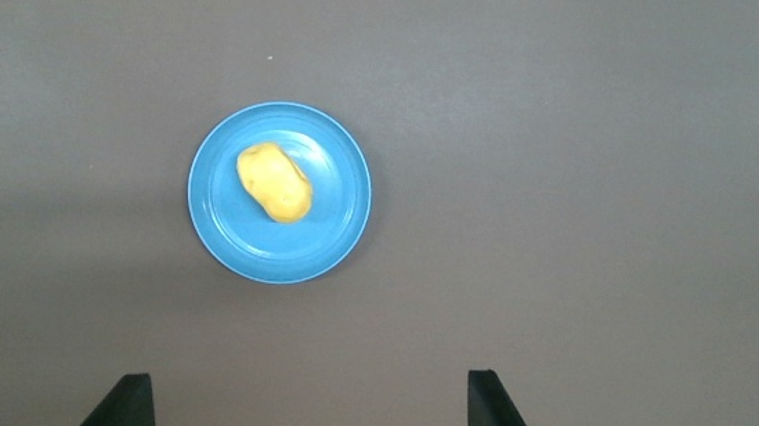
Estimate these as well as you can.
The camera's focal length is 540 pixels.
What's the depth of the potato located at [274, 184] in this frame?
That's 544 mm.
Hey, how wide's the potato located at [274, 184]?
My estimate is 55 mm.
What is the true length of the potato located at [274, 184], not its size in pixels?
close to 93 mm
